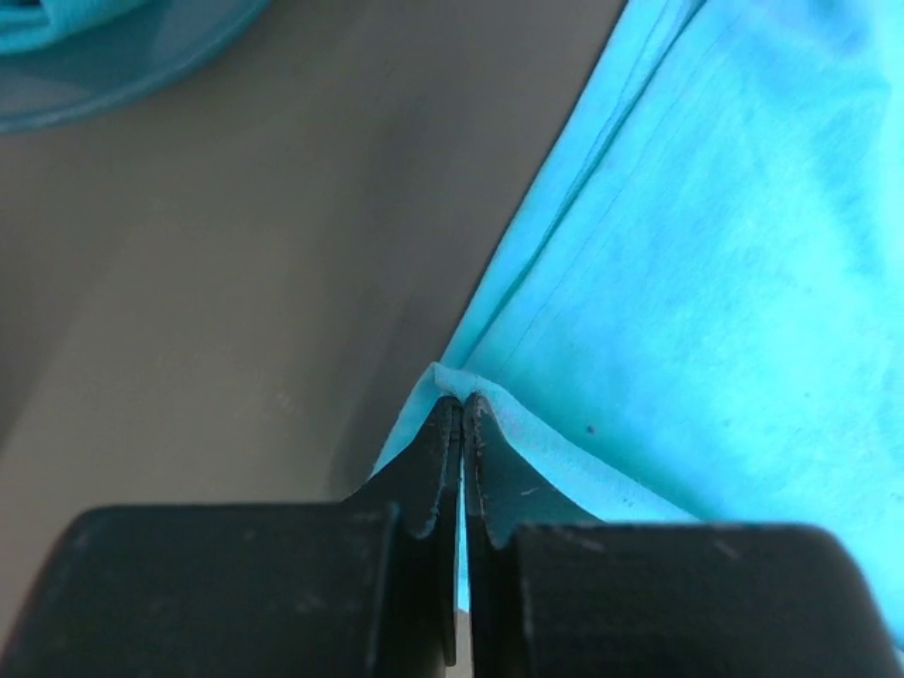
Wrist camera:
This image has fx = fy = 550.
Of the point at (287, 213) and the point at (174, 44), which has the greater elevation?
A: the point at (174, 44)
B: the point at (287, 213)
A: the point at (174, 44)
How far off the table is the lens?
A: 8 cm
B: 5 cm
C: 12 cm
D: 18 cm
D: 18 cm
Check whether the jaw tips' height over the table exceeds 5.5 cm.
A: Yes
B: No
B: No
